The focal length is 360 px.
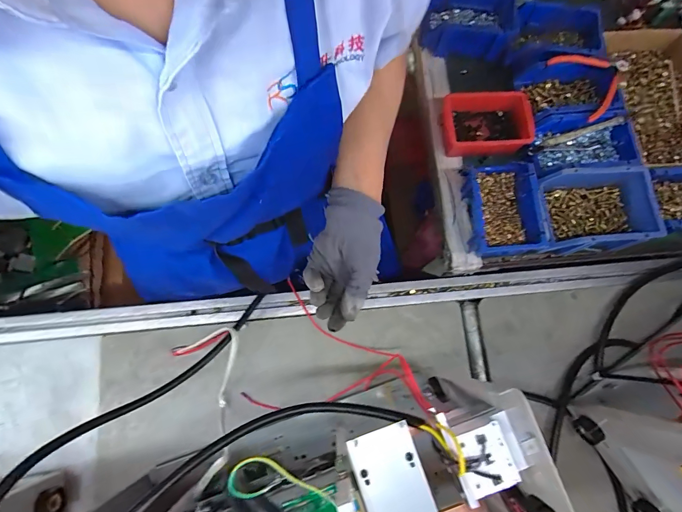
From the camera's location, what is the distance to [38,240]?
95.8cm

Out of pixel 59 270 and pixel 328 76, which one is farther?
pixel 59 270

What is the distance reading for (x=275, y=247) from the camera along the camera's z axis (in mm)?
489

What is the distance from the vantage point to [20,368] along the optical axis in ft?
1.91

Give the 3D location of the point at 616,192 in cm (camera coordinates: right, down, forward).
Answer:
(45.4, -10.4, 59.6)

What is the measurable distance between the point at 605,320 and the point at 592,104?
1.194ft

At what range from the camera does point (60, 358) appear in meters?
0.58

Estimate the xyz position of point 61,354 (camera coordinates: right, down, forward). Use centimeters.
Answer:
(-44.5, 15.7, 58.2)

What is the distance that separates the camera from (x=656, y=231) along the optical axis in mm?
552

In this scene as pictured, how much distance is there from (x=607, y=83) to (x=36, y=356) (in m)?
1.05

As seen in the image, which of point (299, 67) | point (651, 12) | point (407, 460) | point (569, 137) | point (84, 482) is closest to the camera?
point (299, 67)

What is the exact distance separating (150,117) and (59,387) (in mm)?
569

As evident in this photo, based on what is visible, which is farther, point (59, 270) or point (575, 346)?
point (59, 270)

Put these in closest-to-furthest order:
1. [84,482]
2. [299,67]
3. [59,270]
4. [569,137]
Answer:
[299,67]
[84,482]
[569,137]
[59,270]

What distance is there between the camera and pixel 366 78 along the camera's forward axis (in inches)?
10.96

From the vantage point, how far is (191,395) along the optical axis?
1.848ft

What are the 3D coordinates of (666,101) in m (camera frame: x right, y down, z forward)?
(0.593, -0.280, 0.663)

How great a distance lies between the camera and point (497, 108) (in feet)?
2.17

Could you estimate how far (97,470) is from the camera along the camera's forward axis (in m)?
0.55

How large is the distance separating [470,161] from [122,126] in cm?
56.9

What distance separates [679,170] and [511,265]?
276 millimetres

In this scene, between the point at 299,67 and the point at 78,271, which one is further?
the point at 78,271

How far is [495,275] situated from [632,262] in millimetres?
226
